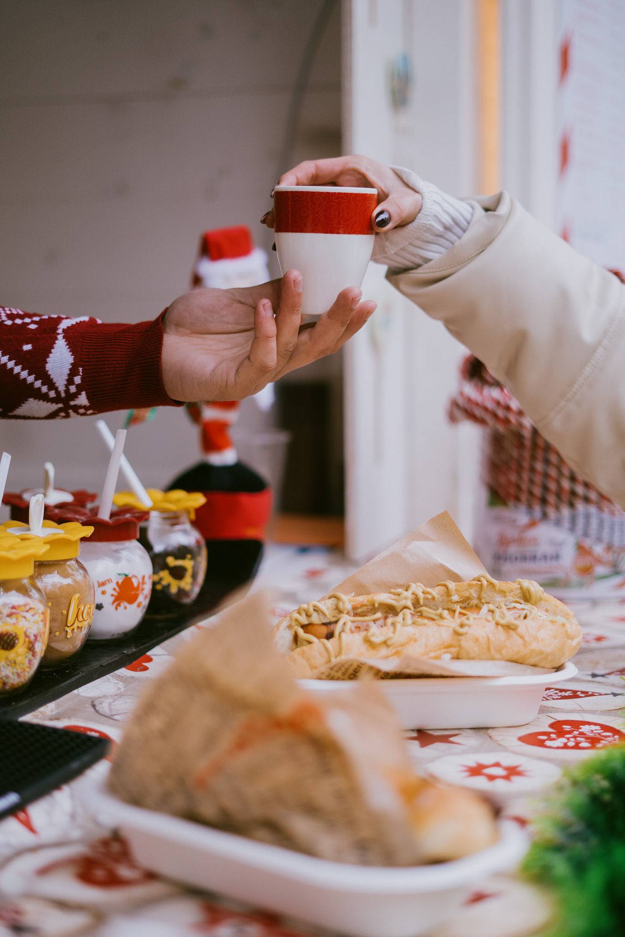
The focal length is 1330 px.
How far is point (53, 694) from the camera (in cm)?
89.3
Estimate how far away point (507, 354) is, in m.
1.175
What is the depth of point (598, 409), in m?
1.147
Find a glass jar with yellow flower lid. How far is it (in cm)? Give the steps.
Position in the image: (171, 546)
Edges: (163, 491), (179, 607)
Size in pixels = sqrt((179 - 163)**2 + (607 - 491)**2) = 117 px
True size ~ 9.8 cm
Distance from the camera = focal length * true size / size in pixels = 1330 * 9.8 / 117 = 111.4 cm
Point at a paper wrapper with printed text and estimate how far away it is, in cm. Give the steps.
Position in the image: (284, 757)
Edges: (144, 695), (484, 844)
Size in pixels = sqrt((484 - 144)**2 + (844 - 695)**2) = 371 px
True size ~ 18.6 cm
Distance from the camera = focal length * true size / size in pixels = 1330 * 18.6 / 371 = 66.7 cm
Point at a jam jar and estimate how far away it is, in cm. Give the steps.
Position in the image: (117, 573)
Edges: (117, 511), (117, 637)
Size in pixels = 637 - 511 = 126 px
True size ~ 9.5 cm
Distance from the camera = focal length * true size / size in pixels = 1330 * 9.5 / 126 = 100.3 cm
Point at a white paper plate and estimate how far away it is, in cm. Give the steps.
Position in the image: (461, 698)
Edges: (300, 685), (573, 675)
Size in pixels = sqrt((573 - 300)**2 + (685 - 675)**2) = 273 px
True size ~ 17.8 cm
Distance from the camera = focal length * true size / size in pixels = 1330 * 17.8 / 273 = 86.7 cm
